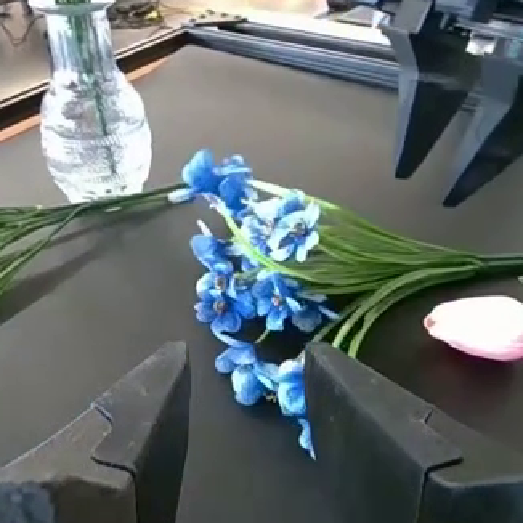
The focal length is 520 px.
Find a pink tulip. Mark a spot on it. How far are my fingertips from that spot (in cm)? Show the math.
Where the fingertips would meet: pixel (254, 369), depth ≈ 11.0 cm
Pink tulip: pixel (485, 324), depth ≈ 24.2 cm
Forward = object depth - fingertip depth = 24.2 - 11.0 = 13.2 cm
Right of the fingertips ≈ 12.1 cm
Down from the fingertips ≈ 0.2 cm
Total distance = √(forward² + right² + down²) = √(13.2² + 12.1² + 0.2²) = 17.9 cm
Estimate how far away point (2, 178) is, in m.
0.41
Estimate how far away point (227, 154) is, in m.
0.42
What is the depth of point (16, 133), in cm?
46.8
